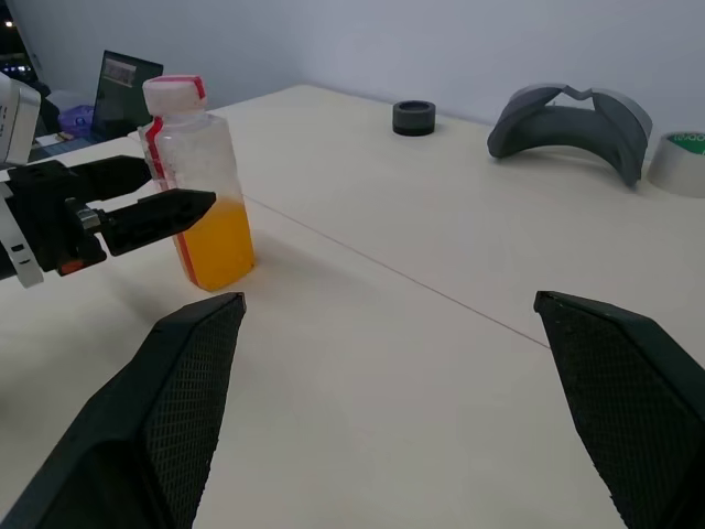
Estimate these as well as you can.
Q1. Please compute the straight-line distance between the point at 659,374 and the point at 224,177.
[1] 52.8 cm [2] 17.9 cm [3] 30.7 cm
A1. 3

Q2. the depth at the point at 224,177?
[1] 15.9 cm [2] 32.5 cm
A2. 2

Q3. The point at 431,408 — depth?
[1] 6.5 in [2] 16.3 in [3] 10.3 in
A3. 3

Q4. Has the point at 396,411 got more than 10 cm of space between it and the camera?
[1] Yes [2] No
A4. 1

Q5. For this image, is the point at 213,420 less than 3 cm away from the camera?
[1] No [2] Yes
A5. 1

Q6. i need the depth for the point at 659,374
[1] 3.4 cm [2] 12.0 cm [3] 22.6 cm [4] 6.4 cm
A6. 4

